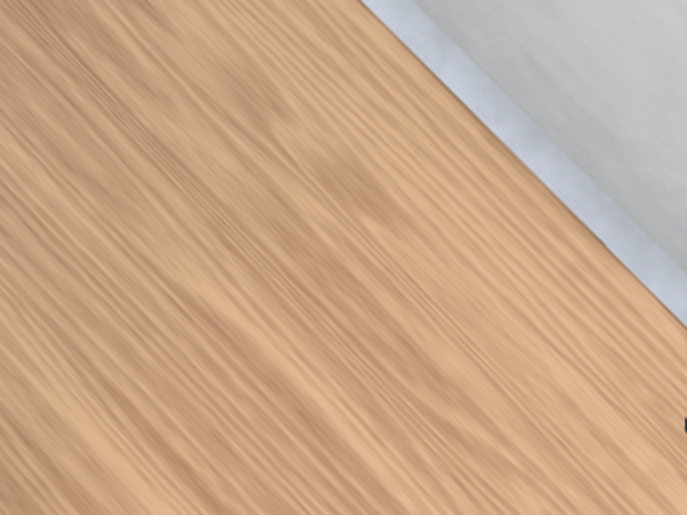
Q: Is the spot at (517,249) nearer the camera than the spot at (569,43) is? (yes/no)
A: yes
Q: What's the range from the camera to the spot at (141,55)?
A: Its depth is about 462 mm.
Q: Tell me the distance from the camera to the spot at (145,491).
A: The camera is 460 mm from the spot at (145,491).
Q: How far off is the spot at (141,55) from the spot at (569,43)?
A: They're about 588 mm apart.
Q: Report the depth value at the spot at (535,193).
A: It's 475 mm away.
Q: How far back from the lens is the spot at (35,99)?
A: Around 458 mm.
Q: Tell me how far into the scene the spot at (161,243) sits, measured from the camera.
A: Approximately 462 mm.
